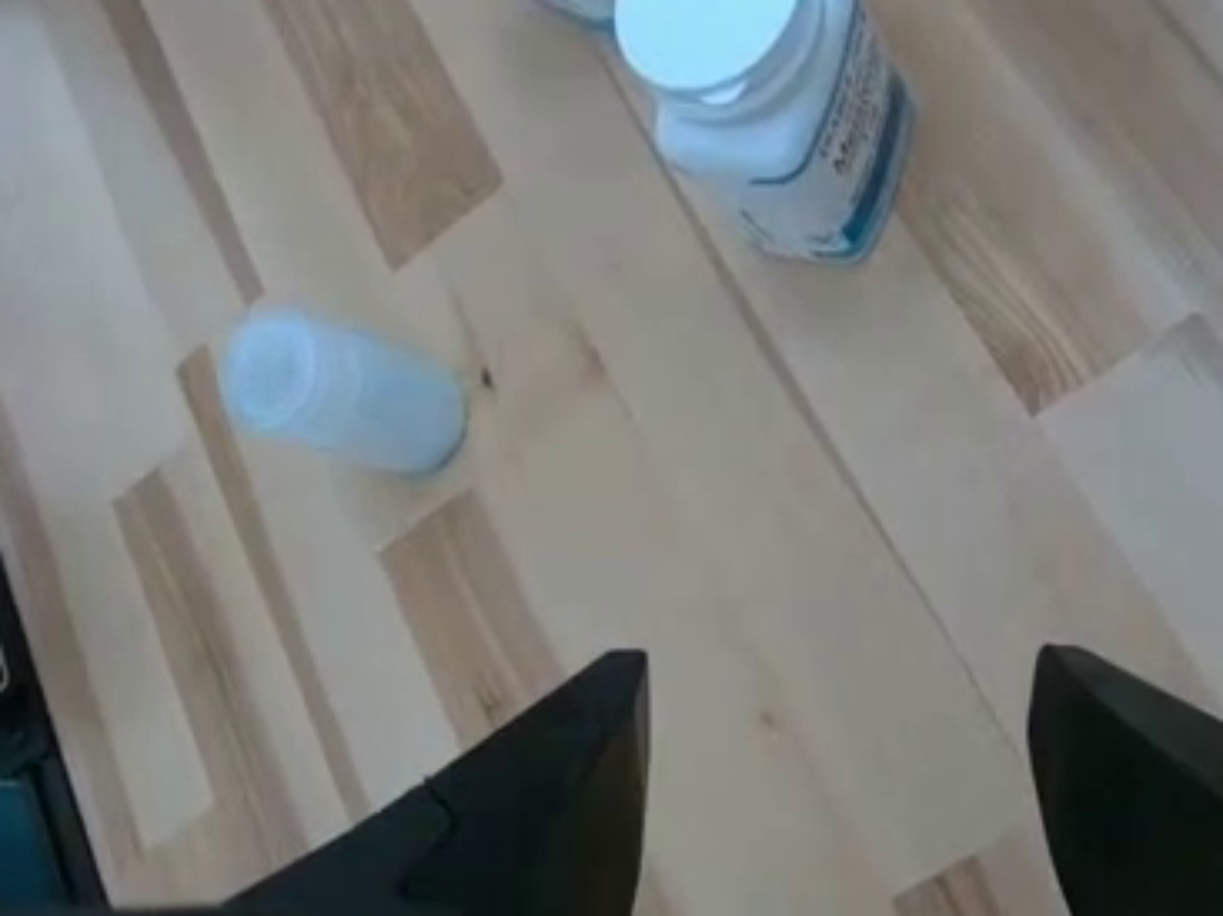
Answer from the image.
depth check: the white bottle seen at (753, 45) vs the small bottle seen at (345, 396), which is farther
Format: JSON
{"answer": "small bottle"}
how long is the small bottle seen at (345, 396)
Give it in centimetres. Format: JSON
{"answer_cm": 6.6}
Can the hand, opened 5cm, get around the small bottle seen at (345, 396)? Format: JSON
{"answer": true}
